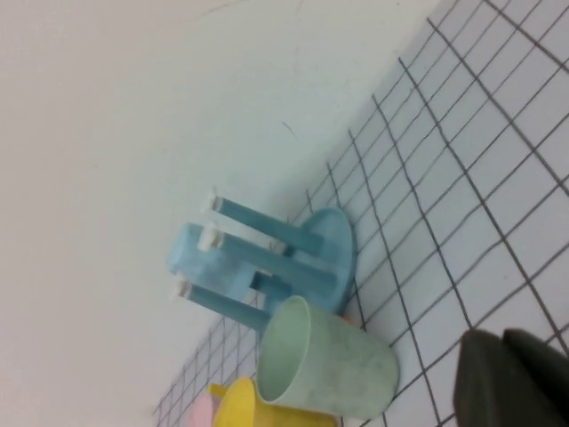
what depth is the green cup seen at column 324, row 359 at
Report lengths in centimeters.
approx. 33.8 cm
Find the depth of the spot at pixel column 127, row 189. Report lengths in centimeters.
approx. 62.6 cm
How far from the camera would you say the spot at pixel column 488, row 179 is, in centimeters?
approx. 37.2 cm
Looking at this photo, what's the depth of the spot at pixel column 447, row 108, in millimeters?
approx. 450 mm
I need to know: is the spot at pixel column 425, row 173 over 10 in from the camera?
yes
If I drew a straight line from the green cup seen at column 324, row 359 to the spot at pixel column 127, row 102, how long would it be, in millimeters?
approx. 361 mm
